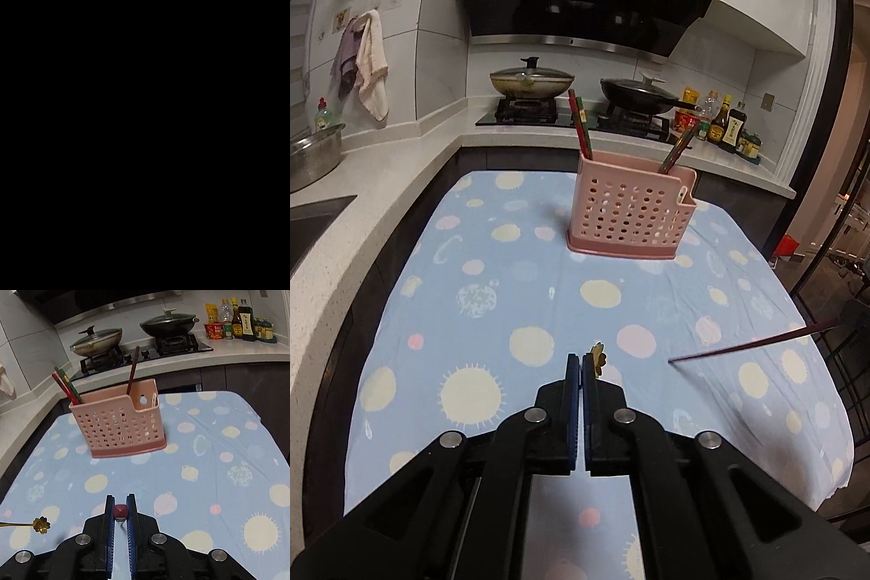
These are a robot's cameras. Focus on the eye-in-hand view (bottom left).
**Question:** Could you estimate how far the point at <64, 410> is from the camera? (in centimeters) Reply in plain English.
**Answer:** The point at <64, 410> lies at roughly 92.7 cm from the camera.

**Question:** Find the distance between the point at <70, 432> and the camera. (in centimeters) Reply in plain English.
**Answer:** From the viewpoint of this photo, the point at <70, 432> is 60.3 cm away.

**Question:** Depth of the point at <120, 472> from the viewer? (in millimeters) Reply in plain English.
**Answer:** Looking through the camera, the point at <120, 472> is about 406 mm away.

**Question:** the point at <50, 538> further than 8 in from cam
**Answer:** yes

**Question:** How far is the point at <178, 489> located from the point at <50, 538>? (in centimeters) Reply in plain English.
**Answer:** A string stretched from the point at <178, 489> to the point at <50, 538> would measure 25.7 cm.

